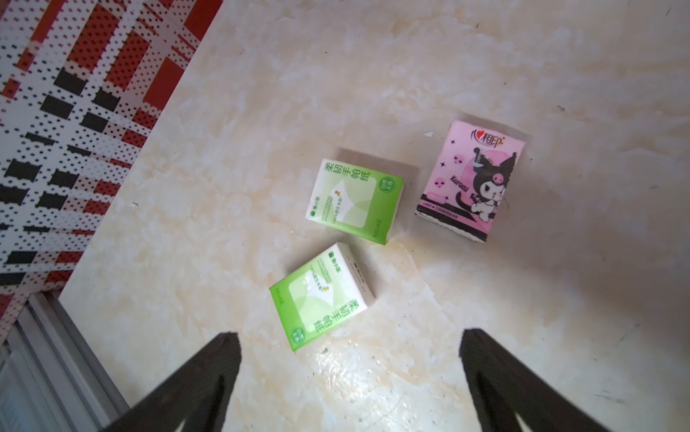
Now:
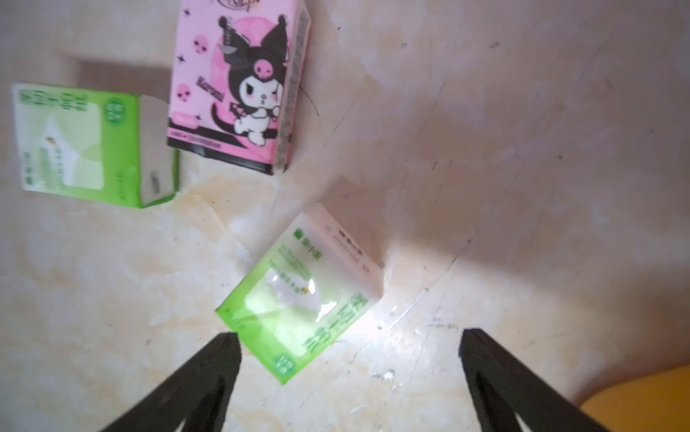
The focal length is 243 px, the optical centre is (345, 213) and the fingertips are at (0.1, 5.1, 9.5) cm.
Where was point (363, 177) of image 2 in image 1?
[540, 256]
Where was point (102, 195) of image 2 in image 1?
[360, 231]
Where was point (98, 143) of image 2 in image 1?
[370, 200]
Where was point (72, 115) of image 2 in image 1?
[357, 181]
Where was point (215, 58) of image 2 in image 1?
[467, 168]
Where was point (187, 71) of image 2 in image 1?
[445, 171]
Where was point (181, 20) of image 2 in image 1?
[447, 144]
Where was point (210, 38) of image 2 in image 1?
[466, 157]
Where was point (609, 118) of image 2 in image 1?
out of view
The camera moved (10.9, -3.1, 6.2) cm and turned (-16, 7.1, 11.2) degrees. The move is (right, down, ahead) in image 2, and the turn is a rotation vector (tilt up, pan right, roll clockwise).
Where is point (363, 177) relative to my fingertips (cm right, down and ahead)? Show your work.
Same point in image 1: (540, 256)
Lens distortion: small
Corrected for the turn = (540, 256) rotated by (16, -7.1, -11.2) degrees = (494, 154)
Disparity in x = 494 - 363 = 131 px
Pixels from centre = 494 - 345 = 149 px
Depth = (focal length · move right - pixels from centre · move ahead) / disparity = (243 · 10.9 - 149 · 6.2) / 131 = (2648.7 - 923.8) / 131 = 1724.9 / 131 = 13.2 cm
Right of the camera ≈ 1.0 cm
Down from the camera ≈ -1.8 cm
Offset = (right, down, depth) - fingertips = (1.0, -1.8, 13.2) - (0.1, 5.1, 9.5) = (0.9, -6.9, 3.7) cm
Is that point where the fingertips would close? no
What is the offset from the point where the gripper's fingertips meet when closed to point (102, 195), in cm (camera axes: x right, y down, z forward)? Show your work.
Same point in image 1: (360, 231)
Lens distortion: small
Corrected for the turn = (360, 231) rotated by (16, -7.1, -11.2) degrees = (326, 162)
Disparity in x = 326 - 102 = 224 px
Pixels from centre = 326 - 345 = -19 px
Depth = (focal length · move right - pixels from centre · move ahead) / disparity = (243 · 10.9 - (-19) · 6.2) / 224 = (2648.7 - (-117.8)) / 224 = 2766.5 / 224 = 12.4 cm
Right of the camera = (x - centre x) · depth / focal length = (102 - 345) · 12.4 / 243 = -12.4 cm
Down from the camera = (y - centre y) · depth / focal length = (195 - 213) · 12.4 / 243 = -0.9 cm
Offset = (right, down, depth) - fingertips = (-12.4, -0.9, 12.4) - (0.1, 5.1, 9.5) = (-12.5, -6.0, 2.9) cm
Is that point where the fingertips would close? no
